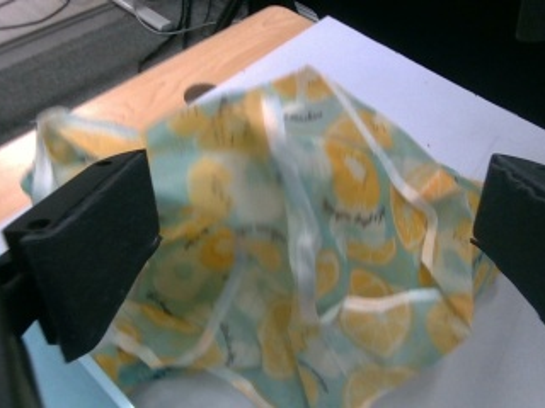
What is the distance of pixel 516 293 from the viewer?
1.055 ft

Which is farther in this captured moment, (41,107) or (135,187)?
(41,107)

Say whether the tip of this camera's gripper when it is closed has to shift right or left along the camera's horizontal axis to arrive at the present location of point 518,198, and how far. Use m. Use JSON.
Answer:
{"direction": "right", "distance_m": 0.043}

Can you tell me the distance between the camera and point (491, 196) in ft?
0.28

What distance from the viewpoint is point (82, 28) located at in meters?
1.62

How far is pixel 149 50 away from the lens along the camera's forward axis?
1.58 meters

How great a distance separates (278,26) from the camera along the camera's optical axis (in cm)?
58.1

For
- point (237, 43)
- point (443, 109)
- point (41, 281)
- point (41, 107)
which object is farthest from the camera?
point (41, 107)

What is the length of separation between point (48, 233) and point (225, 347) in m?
0.18

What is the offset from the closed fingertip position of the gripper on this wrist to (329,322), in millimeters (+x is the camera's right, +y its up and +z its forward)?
(23, -73, 105)

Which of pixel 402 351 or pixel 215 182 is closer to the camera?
pixel 215 182

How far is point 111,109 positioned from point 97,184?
40.8 cm

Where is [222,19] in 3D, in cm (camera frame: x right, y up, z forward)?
(-20.9, 77.7, 156.0)

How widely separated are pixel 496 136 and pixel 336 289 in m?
0.35

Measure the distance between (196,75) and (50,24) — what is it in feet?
5.01

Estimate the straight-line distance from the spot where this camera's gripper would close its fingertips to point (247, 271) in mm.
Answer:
115

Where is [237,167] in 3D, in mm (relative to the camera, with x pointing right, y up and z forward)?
(-17, 19, 189)

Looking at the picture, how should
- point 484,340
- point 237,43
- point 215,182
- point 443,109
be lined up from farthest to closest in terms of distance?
point 237,43 > point 443,109 > point 484,340 > point 215,182

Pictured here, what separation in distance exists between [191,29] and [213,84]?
1.34 metres

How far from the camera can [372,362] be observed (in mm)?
216

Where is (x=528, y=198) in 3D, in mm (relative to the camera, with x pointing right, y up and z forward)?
(54, 1, 74)

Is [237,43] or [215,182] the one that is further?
[237,43]

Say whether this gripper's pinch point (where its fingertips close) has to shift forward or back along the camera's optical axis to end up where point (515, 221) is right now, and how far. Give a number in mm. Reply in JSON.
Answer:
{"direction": "back", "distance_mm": 28}

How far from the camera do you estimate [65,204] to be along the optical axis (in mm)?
71

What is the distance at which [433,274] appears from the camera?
220mm

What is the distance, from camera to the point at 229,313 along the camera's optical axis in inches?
8.67

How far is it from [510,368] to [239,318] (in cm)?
22.9
